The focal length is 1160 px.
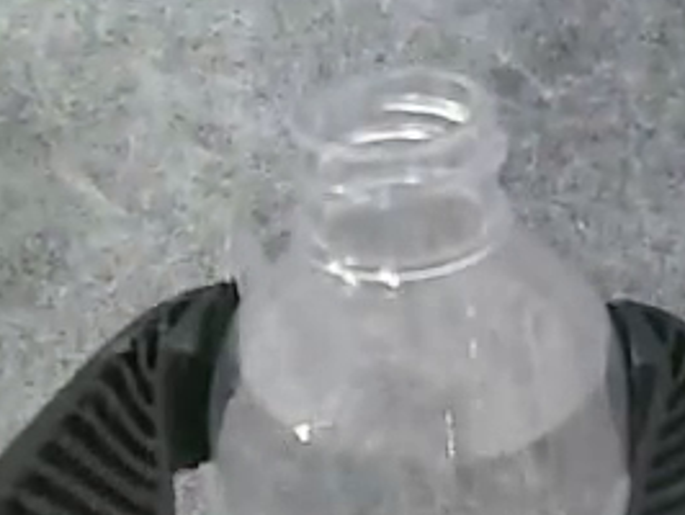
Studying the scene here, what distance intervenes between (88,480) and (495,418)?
0.044 m

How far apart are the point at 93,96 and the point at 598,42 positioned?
93 mm

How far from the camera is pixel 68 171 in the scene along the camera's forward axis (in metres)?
0.217

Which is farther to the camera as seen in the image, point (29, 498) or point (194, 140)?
point (194, 140)

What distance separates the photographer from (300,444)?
131 millimetres

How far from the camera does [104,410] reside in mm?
116

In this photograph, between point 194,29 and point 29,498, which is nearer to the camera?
point 29,498

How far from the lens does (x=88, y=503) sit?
105 mm

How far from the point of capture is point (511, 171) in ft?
0.646

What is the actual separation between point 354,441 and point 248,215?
0.277ft

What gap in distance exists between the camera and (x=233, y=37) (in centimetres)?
21.3

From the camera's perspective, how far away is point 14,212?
219mm

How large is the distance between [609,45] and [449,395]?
0.091 meters

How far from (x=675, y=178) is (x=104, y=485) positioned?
0.118m

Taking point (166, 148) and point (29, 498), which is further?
point (166, 148)

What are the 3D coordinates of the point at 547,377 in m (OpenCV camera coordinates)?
(0.022, 0.013, 0.128)

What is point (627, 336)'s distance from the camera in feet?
0.411

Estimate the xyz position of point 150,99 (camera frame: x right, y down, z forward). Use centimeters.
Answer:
(-3.5, -2.9, 21.5)

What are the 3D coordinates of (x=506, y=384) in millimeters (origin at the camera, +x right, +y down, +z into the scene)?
(18, 14, 128)

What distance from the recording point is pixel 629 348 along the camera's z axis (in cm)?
12.4

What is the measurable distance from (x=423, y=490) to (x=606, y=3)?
0.339 feet
